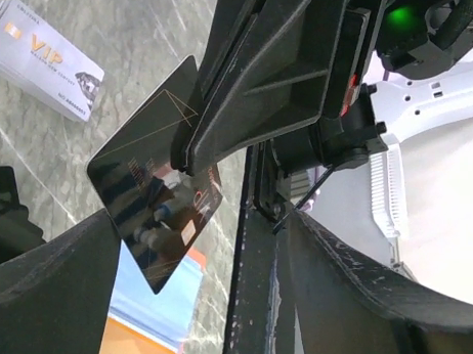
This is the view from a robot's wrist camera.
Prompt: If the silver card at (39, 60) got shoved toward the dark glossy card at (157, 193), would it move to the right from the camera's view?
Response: yes

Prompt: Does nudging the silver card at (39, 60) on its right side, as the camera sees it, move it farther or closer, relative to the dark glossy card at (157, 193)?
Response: farther

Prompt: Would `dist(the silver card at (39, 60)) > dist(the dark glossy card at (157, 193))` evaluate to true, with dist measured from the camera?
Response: yes

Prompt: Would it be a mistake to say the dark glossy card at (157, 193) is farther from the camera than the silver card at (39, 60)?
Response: yes

